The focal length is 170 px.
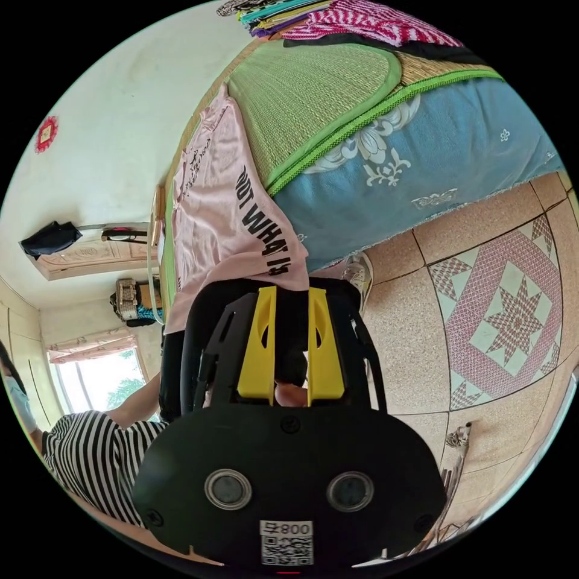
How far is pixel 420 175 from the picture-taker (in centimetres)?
11.7

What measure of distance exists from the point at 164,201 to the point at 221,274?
3.383 feet

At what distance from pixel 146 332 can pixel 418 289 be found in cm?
334.3

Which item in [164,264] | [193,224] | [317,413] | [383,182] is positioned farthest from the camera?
[164,264]

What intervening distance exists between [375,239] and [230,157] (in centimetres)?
30.3

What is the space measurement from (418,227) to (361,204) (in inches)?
17.25

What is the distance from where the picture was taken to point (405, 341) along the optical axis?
0.502 metres

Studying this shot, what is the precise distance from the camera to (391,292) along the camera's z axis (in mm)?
525

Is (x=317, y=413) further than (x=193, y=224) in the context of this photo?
No

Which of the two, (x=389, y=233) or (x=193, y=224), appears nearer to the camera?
(x=389, y=233)

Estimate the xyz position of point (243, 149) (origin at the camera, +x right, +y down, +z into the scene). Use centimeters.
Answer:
(-6.4, -20.0, 17.9)

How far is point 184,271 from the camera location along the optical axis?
16.90 inches

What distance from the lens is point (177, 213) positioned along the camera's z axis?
520mm

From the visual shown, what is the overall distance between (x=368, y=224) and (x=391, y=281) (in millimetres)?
382

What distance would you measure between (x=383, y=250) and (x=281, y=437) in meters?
0.617

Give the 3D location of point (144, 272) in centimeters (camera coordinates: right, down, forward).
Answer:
(-196.2, -28.8, 175.2)

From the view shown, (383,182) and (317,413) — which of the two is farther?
(383,182)

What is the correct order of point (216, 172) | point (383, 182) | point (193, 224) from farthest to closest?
point (193, 224)
point (216, 172)
point (383, 182)

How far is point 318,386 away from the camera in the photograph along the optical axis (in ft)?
0.201

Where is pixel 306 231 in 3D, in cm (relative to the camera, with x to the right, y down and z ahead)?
(2.1, -8.3, 21.4)

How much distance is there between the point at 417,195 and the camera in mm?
157

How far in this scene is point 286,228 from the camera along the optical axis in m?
0.186

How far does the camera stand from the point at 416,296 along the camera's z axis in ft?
1.531
